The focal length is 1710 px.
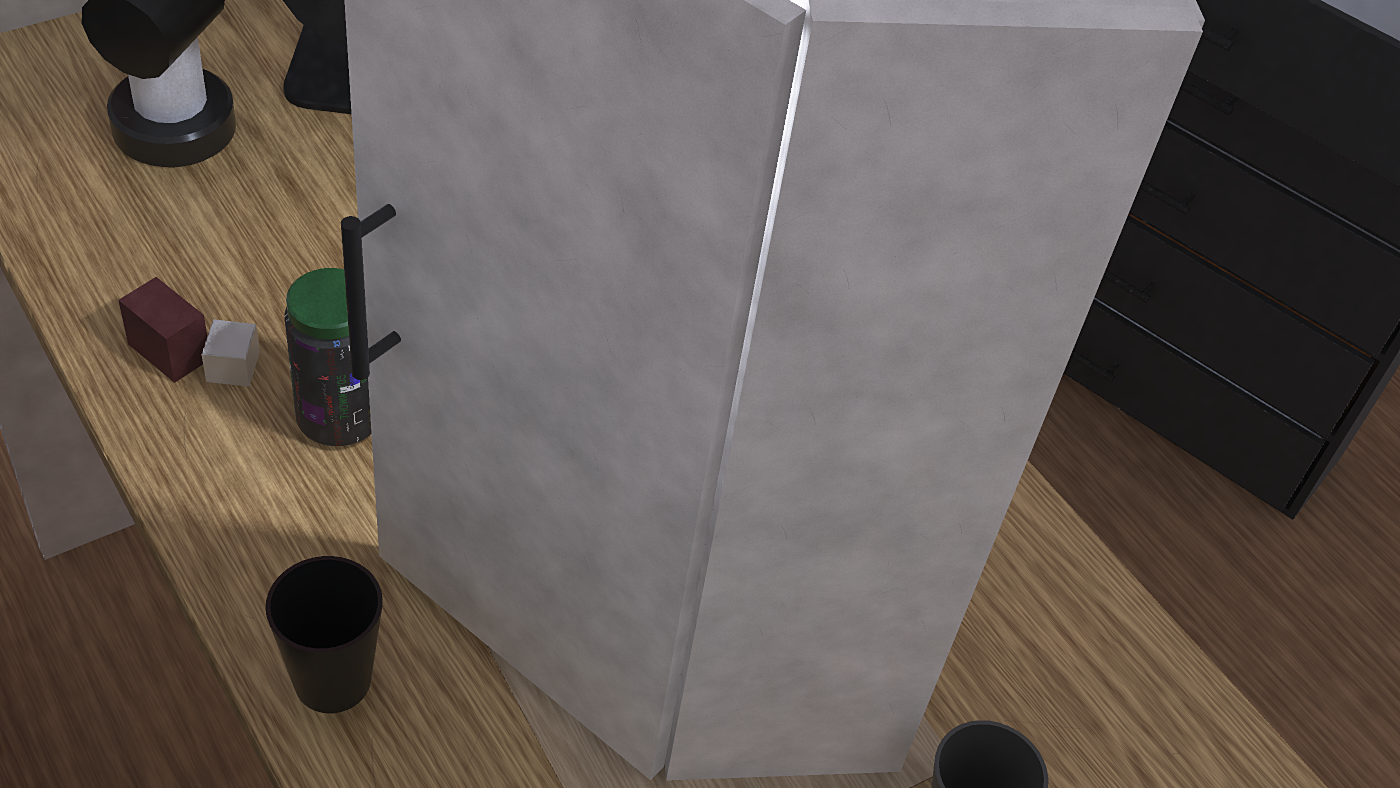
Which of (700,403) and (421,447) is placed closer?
(700,403)

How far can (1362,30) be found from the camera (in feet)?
5.85

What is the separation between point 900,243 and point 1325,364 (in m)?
1.59

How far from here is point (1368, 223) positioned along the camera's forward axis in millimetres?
2051

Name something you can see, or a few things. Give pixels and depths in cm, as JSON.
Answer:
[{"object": "jar", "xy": [324, 361], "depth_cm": 124.2}, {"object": "block", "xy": [164, 328], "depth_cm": 131.8}]

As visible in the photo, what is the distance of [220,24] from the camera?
163.8 cm

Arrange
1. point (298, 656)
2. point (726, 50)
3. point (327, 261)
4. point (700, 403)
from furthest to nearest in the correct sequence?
point (327, 261), point (298, 656), point (700, 403), point (726, 50)

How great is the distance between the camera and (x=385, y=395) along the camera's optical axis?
1105 mm

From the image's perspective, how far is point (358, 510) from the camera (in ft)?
4.24

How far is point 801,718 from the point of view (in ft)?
3.68

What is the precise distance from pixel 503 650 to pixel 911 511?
0.38 m

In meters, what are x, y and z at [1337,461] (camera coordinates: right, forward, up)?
(0.924, 2.481, -0.098)

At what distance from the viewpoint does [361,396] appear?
128.6cm

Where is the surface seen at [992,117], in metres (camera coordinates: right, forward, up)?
(0.125, 0.733, 0.118)

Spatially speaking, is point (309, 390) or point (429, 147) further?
point (309, 390)

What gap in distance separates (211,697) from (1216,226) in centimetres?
138.5

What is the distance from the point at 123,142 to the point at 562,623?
0.67 m

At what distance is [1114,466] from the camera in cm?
243.8
